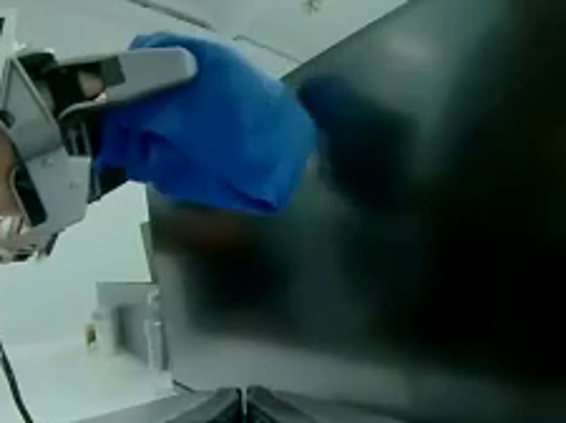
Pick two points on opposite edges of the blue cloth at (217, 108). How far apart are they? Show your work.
Real span: about 12.1 cm
Opposite edges: (183, 200), (238, 54)
Span in the image = sqrt((238 - 183)^2 + (200 - 54)^2) = 156 px
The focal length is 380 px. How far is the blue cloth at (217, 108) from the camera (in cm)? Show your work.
Depth = focal length * real span / span in the image = 380 * 12.1 / 156 = 29.5 cm
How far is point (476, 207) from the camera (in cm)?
20.5
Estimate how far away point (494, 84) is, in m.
0.190
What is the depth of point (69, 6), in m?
2.649
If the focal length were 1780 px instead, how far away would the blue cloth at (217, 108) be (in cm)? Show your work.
Depth = focal length * real span / span in the image = 1780 * 12.1 / 156 = 138.1 cm
